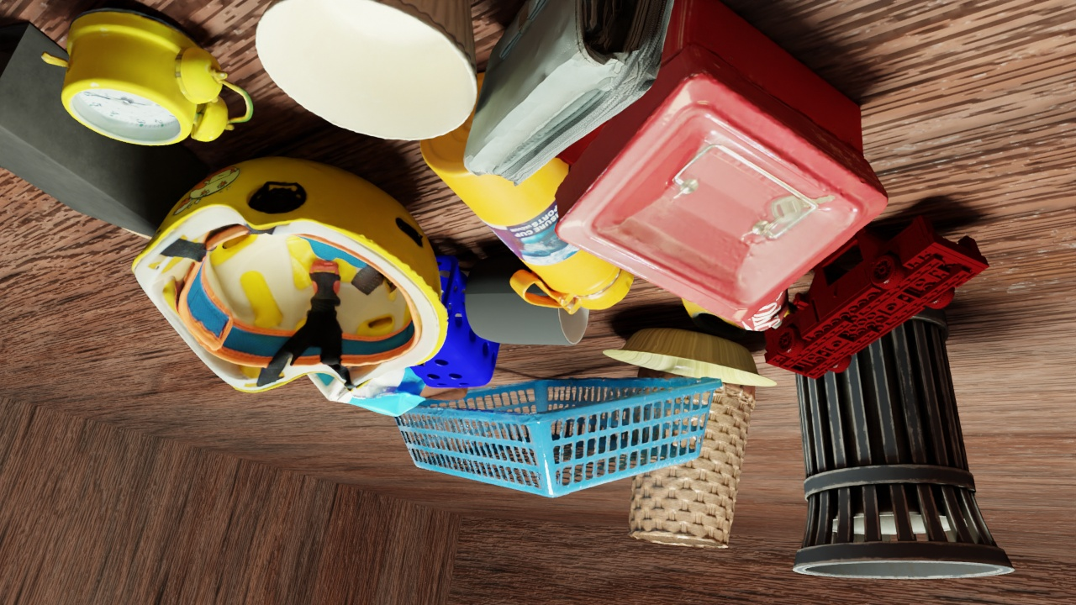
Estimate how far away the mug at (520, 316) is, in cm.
72.9
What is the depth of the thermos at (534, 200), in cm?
56.5
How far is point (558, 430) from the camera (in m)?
0.858
